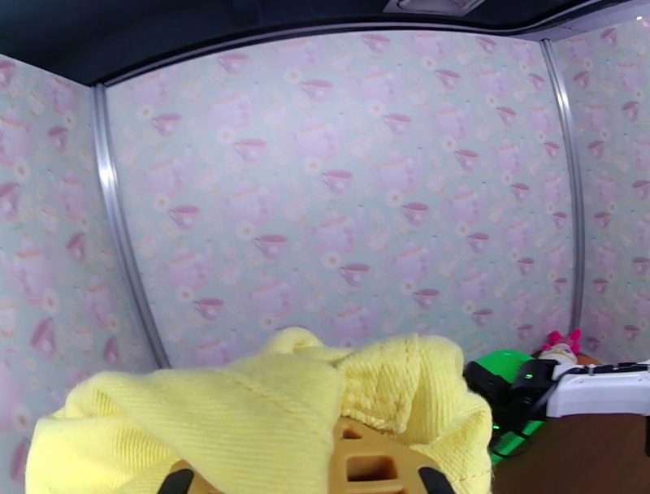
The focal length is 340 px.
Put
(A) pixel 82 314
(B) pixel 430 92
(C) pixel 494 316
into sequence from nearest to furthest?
(A) pixel 82 314 → (B) pixel 430 92 → (C) pixel 494 316

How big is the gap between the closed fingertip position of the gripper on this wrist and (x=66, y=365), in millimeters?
488

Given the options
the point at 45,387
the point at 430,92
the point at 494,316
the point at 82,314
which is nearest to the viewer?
the point at 45,387

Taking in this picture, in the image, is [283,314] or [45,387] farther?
[283,314]

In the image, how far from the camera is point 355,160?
674mm

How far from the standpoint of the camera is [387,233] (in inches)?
28.04

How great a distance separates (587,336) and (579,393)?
762mm

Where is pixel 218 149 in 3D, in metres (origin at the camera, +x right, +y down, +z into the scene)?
(-0.181, -0.210, 0.637)

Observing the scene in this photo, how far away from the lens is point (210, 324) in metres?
0.710

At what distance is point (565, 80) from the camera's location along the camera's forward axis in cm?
63.4

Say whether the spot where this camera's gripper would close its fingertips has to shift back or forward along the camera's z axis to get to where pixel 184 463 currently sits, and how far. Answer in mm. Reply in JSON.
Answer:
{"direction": "back", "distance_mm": 27}

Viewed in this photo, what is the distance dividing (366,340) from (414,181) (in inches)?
14.42

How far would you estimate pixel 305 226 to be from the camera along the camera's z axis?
69.0 centimetres

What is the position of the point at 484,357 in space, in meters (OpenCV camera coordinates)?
(0.456, 0.264, 0.774)

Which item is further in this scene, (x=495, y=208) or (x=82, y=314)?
(x=495, y=208)

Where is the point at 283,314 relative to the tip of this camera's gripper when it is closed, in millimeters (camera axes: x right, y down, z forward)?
(-59, 74, 632)

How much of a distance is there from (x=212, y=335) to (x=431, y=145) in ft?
2.082

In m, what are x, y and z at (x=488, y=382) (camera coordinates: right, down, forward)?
(0.240, 0.169, 0.388)

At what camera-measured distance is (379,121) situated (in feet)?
2.168

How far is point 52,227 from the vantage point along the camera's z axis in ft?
1.357

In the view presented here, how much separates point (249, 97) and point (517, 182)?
662 millimetres

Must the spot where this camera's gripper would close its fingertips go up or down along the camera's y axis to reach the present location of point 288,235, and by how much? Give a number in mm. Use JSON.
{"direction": "up", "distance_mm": 91}

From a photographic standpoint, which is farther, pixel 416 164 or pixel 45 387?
pixel 416 164

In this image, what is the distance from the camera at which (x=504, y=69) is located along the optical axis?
2.151ft

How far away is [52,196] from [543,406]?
76.0 cm

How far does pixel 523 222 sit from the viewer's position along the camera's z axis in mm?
749

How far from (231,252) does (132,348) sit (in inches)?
11.51
